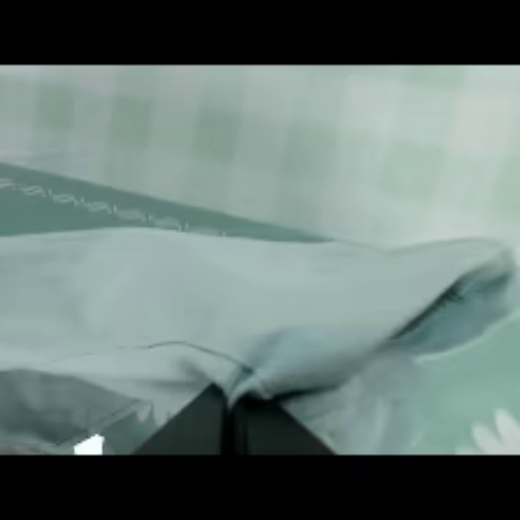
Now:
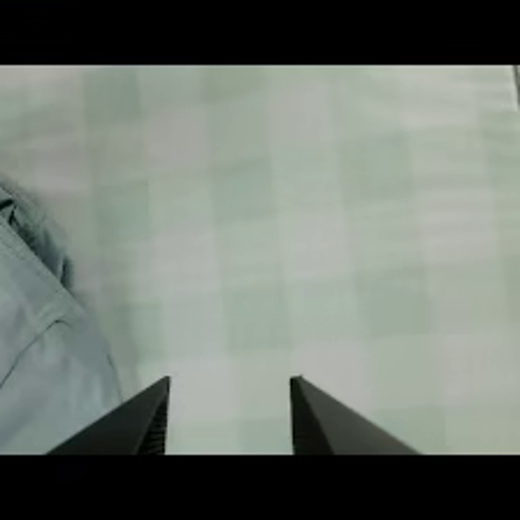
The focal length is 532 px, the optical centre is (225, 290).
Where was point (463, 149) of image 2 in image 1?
out of view
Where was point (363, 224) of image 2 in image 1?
out of view
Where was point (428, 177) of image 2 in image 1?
out of view
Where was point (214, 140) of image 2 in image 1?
out of view
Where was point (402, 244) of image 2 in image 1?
out of view
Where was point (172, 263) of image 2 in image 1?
out of view
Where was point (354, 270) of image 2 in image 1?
out of view
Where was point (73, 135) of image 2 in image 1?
out of view
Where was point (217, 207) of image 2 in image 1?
out of view
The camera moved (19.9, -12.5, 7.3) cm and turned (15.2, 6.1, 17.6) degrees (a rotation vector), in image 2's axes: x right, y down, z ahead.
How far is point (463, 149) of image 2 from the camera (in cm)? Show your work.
In image 1: out of view, so can't triangulate
Estimated depth ≈ 30.6 cm
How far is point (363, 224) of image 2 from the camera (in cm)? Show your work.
In image 1: out of view, so can't triangulate
Estimated depth ≈ 31.4 cm
